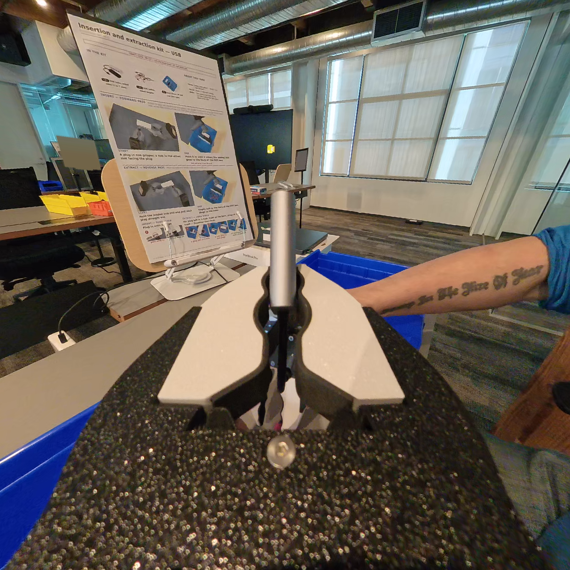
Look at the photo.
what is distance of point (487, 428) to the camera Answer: 112.0cm.
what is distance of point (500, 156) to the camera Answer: 365.0cm.
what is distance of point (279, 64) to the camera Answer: 460.2cm.
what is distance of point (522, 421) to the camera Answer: 80.2cm.
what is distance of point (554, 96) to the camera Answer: 317.7cm.
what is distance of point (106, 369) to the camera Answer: 41.8cm.
